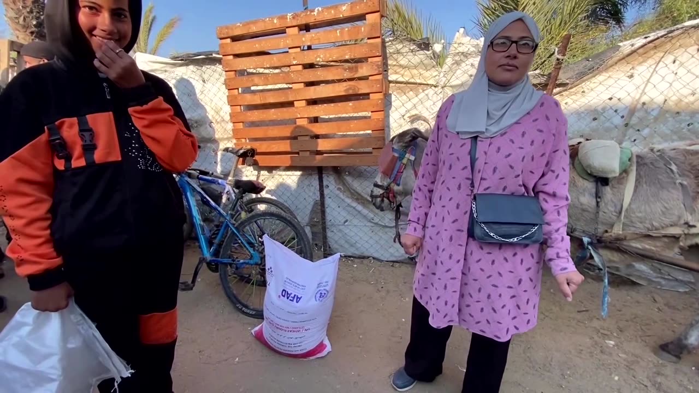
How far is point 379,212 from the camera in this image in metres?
4.05

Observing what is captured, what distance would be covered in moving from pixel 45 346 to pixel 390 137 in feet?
10.9

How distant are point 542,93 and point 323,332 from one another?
1946mm

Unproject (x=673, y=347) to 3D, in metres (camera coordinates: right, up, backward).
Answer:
(2.18, -1.02, -2.55)

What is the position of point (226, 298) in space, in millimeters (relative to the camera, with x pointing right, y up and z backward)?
(-1071, -890, -3309)

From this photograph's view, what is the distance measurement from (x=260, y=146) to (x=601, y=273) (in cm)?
356

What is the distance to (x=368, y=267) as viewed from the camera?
4.01 meters

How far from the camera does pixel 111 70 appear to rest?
1.17 m

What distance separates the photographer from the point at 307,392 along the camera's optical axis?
2.30m

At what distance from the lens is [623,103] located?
345cm

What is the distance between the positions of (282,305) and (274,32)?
279cm

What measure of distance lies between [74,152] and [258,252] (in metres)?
1.96

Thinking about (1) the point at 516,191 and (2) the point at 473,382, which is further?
(2) the point at 473,382

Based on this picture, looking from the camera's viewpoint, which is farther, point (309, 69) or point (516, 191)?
point (309, 69)

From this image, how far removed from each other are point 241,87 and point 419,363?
3223 millimetres

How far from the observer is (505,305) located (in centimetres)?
172

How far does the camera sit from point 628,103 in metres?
3.43

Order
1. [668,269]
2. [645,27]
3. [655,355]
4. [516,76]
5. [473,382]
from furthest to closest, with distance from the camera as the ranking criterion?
1. [645,27]
2. [668,269]
3. [655,355]
4. [473,382]
5. [516,76]

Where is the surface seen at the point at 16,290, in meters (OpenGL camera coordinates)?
(-2.95, -0.83, -3.35)

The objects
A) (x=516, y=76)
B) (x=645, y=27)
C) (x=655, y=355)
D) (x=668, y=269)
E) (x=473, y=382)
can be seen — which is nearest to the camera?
(x=516, y=76)

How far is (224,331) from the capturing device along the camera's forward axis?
2.92 meters

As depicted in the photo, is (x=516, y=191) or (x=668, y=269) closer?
(x=516, y=191)

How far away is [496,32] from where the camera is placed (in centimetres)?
164
